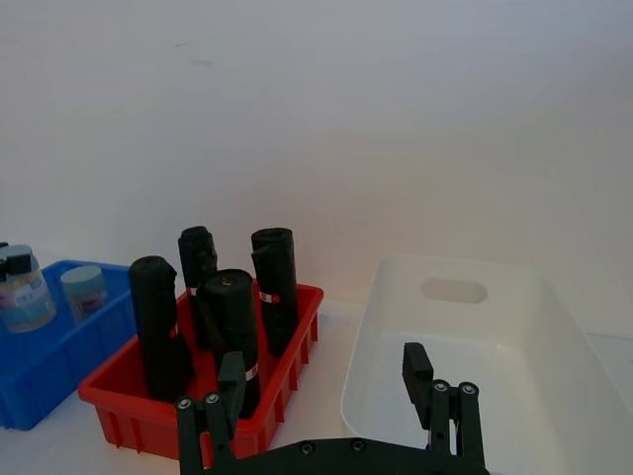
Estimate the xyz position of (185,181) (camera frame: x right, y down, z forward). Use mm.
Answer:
(-207, -90, 621)

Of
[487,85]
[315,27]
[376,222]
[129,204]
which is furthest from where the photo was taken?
[129,204]

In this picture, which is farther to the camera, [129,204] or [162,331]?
[129,204]

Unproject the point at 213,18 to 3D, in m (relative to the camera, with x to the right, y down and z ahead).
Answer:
(-0.137, -0.295, 0.519)

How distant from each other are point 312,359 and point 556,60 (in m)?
0.45

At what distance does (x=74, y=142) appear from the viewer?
652 mm

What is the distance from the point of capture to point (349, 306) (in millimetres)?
604

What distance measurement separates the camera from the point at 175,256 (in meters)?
0.68

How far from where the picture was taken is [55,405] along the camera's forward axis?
1.361ft

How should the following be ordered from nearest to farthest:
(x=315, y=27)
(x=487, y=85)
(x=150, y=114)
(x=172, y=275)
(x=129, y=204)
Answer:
(x=172, y=275) < (x=487, y=85) < (x=315, y=27) < (x=150, y=114) < (x=129, y=204)

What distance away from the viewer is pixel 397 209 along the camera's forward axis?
543mm

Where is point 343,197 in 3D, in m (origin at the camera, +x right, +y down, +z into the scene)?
(0.041, -0.058, 0.559)

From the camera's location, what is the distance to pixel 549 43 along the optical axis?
0.42m

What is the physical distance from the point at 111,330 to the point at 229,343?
0.762ft

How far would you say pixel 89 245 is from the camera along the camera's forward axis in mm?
732

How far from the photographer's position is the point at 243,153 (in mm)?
577

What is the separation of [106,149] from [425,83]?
51.0 cm

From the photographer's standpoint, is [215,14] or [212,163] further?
[212,163]

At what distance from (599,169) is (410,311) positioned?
11.04 inches

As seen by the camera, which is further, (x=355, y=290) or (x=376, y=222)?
(x=355, y=290)

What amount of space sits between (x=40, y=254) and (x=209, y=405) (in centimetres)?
81.4

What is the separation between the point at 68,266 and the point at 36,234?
24.8 centimetres

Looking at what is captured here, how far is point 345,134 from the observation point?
0.53 metres
